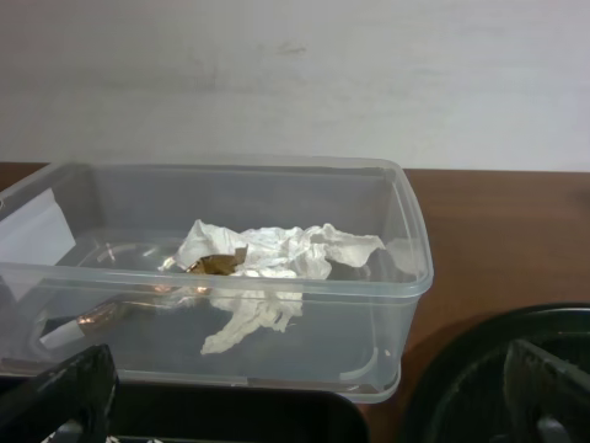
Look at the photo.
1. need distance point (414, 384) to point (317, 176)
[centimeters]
roughly 19.5 centimeters
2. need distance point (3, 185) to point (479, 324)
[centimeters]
roughly 64.0 centimeters
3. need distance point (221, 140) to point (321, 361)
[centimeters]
roughly 42.2 centimeters
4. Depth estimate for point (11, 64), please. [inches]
roughly 22.6 inches
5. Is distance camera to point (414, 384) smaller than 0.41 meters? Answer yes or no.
yes
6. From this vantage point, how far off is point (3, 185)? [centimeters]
roughly 58.3 centimeters
